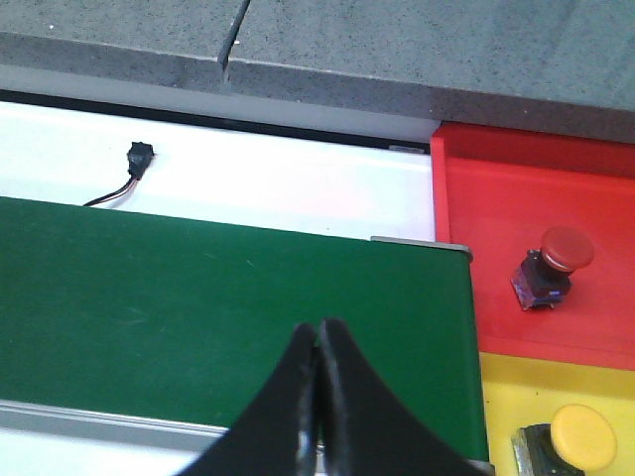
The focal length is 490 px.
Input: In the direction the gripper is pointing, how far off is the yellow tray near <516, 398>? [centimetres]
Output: About 21.1 centimetres, forward only.
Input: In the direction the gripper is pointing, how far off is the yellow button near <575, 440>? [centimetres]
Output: About 12.8 centimetres, forward only.
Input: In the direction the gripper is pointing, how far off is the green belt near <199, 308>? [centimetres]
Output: About 19.4 centimetres, forward only.
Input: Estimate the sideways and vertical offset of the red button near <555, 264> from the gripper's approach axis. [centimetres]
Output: Move 17.7 centimetres right and 8.6 centimetres down.
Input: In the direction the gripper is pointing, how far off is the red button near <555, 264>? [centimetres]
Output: About 24.2 centimetres, forward only.
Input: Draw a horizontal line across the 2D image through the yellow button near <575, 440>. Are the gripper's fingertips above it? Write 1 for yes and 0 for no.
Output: 1.
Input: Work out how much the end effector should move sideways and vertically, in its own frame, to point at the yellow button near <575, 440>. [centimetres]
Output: You'd move 14.8 centimetres right and 14.6 centimetres down.
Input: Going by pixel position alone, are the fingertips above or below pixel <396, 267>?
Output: In the image, the fingertips are below pixel <396, 267>.
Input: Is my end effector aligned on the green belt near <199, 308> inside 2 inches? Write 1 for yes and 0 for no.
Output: 0
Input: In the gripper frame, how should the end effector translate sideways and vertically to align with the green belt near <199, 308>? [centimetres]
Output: Go 8.3 centimetres left and 9.9 centimetres down.
